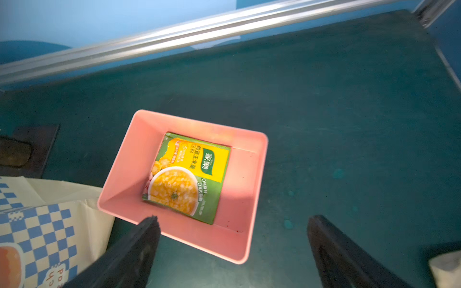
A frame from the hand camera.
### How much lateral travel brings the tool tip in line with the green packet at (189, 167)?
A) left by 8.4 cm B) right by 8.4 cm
A

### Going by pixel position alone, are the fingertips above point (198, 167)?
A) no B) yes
A

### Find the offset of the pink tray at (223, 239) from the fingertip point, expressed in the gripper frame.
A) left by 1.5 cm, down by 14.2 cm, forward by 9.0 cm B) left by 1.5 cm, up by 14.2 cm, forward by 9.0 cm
A

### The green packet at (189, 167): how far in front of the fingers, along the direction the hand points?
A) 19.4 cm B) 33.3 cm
A

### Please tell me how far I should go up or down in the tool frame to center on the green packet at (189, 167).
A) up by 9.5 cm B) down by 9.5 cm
B

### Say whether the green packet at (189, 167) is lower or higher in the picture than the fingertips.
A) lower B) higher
B

